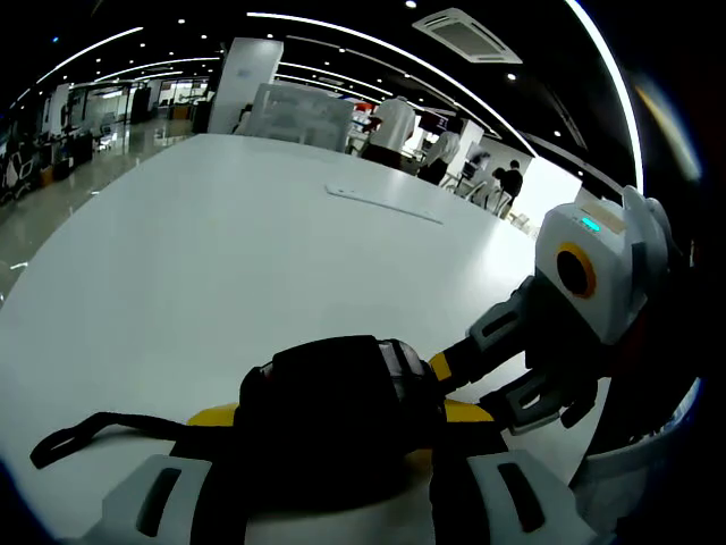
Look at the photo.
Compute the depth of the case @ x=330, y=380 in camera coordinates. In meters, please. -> Approx. 0.069 metres.
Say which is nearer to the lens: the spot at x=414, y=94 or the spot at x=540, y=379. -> The spot at x=540, y=379.
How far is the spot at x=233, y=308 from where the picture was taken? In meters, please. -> Approx. 0.167 metres.
